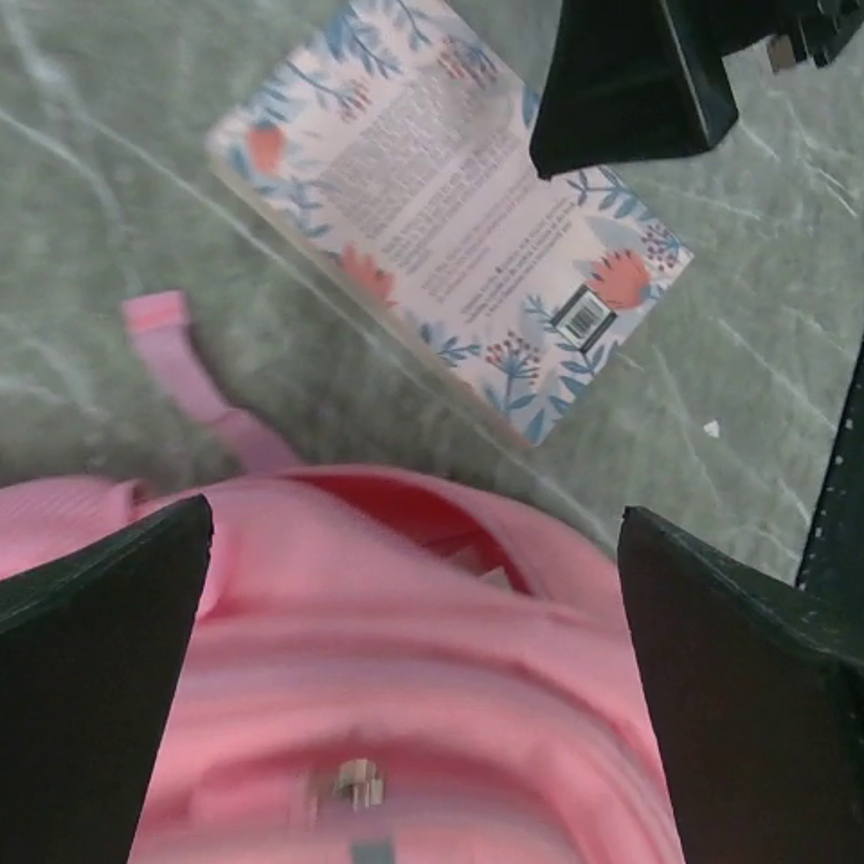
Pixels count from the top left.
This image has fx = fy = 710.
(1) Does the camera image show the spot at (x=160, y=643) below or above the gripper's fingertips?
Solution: below
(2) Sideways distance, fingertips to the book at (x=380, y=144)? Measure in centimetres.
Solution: 2.4cm left
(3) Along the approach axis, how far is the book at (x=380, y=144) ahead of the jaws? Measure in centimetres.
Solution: 22.1cm
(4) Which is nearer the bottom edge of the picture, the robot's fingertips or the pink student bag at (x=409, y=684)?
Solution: the pink student bag at (x=409, y=684)
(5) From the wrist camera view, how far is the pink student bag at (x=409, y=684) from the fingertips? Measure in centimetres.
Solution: 5.4cm
